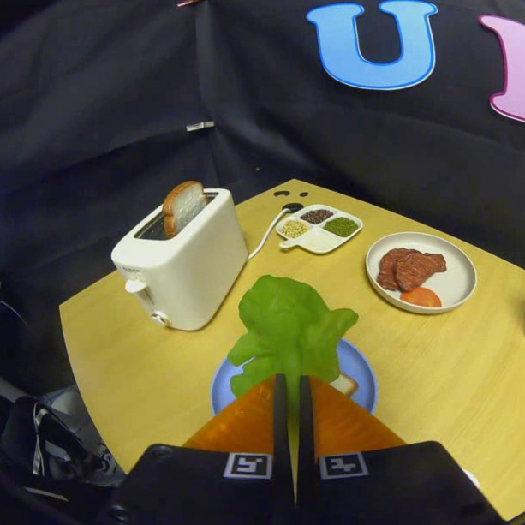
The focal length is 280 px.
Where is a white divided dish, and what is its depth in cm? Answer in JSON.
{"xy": [319, 230], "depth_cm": 57.6}
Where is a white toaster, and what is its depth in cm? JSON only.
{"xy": [182, 271], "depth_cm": 34.4}
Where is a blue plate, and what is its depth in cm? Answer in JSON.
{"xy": [354, 370], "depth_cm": 32.8}
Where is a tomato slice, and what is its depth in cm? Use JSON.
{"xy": [421, 297], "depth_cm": 41.8}
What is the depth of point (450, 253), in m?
0.483
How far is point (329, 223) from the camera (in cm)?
59.6
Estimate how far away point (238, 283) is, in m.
0.493
